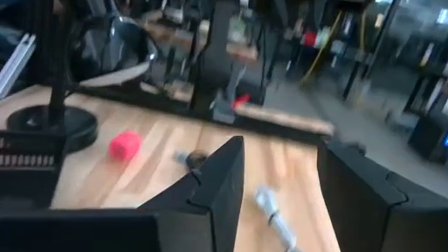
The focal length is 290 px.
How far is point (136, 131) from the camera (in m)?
0.551
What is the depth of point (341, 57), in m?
4.694
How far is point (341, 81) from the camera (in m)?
4.775
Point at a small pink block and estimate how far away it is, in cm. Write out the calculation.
Pixel: (124, 147)
Opposite edges: (111, 141), (138, 150)
Apparent span = sqrt((138 - 111)**2 + (150 - 141)**2) = 28 px
True span ~ 4.4 cm
Depth = focal length * true span / apparent span = 290 * 4.4 / 28 = 45.6 cm
